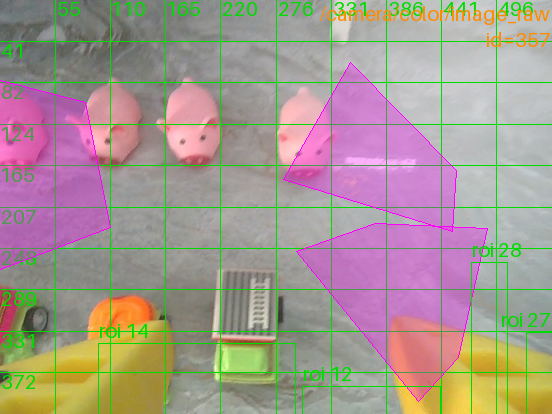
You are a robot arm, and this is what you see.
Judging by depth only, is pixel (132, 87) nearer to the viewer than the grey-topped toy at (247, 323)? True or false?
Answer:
false
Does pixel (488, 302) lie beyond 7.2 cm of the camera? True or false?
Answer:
true
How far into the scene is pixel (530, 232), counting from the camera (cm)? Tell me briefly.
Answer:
I'd say 18.5 cm.
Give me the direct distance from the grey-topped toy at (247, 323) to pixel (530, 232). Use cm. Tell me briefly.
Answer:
Approximately 16.4 cm.
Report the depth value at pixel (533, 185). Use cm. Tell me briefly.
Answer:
Roughly 19.5 cm.
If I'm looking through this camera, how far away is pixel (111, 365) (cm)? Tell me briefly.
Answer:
Estimated at 6.7 cm.
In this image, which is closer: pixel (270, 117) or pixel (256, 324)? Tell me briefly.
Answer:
Pixel (256, 324), by the look of it.
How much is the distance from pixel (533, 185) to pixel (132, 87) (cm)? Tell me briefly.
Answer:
Straight line: 25.9 cm.
